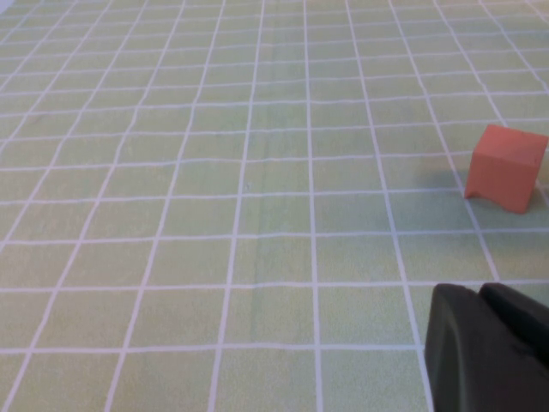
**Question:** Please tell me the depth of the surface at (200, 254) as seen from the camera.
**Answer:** around 31.9 centimetres

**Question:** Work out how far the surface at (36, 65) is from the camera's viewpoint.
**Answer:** around 55.5 centimetres

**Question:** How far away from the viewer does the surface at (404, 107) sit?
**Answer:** around 42.9 centimetres

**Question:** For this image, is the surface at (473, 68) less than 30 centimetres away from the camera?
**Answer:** no

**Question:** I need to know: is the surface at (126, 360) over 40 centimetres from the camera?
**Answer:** no

